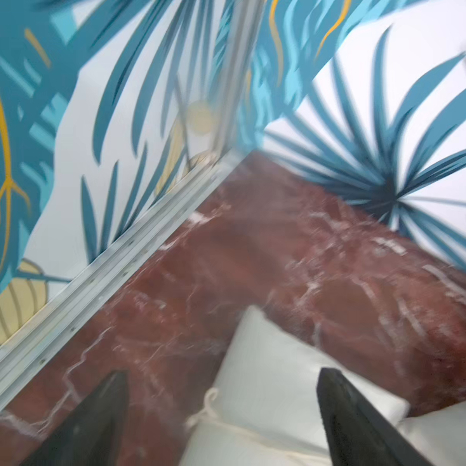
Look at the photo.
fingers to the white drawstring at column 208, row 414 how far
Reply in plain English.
Estimated at 119 mm.
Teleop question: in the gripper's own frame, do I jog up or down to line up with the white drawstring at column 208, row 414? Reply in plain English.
It's down.
